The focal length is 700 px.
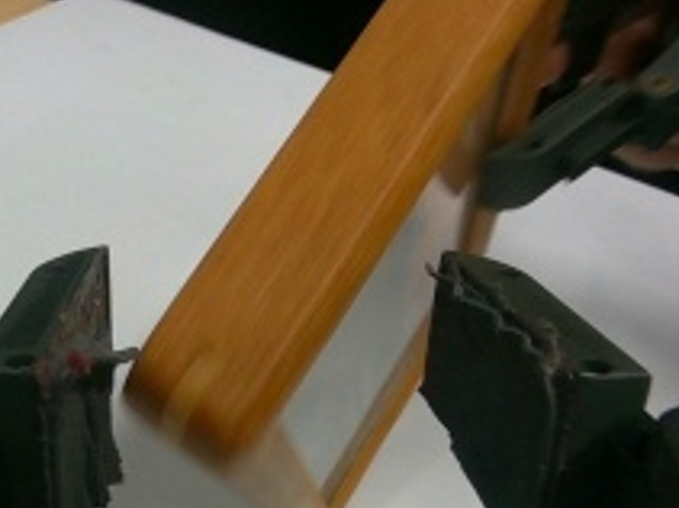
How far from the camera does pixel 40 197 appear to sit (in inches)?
13.69

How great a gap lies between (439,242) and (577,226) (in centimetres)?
30.1

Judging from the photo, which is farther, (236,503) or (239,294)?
(236,503)

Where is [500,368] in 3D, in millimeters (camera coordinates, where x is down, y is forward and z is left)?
(14, 88, -19)

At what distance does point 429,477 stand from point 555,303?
206 millimetres

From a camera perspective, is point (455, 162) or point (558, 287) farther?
point (558, 287)

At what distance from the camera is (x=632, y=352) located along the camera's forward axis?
1.226 ft

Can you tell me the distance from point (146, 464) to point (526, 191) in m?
0.161

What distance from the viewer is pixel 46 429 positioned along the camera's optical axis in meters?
0.069

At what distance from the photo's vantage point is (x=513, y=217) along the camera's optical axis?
0.447 metres

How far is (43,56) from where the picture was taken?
46.4 cm

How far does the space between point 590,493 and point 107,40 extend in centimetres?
50.3

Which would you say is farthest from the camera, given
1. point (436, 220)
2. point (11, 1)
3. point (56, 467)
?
point (11, 1)

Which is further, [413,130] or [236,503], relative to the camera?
[236,503]

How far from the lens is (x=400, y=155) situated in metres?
0.127

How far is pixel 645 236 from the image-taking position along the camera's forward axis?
1.525ft

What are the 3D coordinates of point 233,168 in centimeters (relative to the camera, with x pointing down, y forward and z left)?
(-5.0, 41.1, 6.3)

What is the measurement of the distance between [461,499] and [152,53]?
1.245 ft

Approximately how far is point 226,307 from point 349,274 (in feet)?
0.069

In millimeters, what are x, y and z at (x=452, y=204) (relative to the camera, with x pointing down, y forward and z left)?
(-11, 170, -25)

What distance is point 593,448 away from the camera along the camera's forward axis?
0.255 feet

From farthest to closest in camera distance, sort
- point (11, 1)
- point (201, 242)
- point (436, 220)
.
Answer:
point (11, 1) > point (201, 242) > point (436, 220)

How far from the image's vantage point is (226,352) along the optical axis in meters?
0.111
